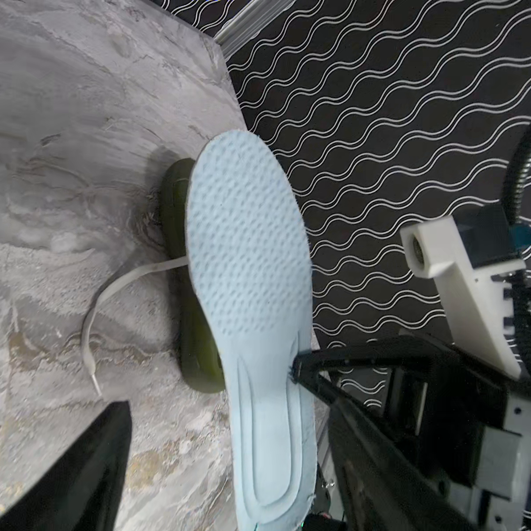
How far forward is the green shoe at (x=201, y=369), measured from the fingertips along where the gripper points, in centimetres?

roughly 15.4 cm

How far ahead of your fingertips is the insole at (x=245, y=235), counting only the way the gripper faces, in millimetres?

roughly 110 mm

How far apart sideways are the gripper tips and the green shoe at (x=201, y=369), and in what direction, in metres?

0.031 m to the left

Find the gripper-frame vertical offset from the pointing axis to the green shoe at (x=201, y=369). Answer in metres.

0.146 m down

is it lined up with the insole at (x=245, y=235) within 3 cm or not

yes

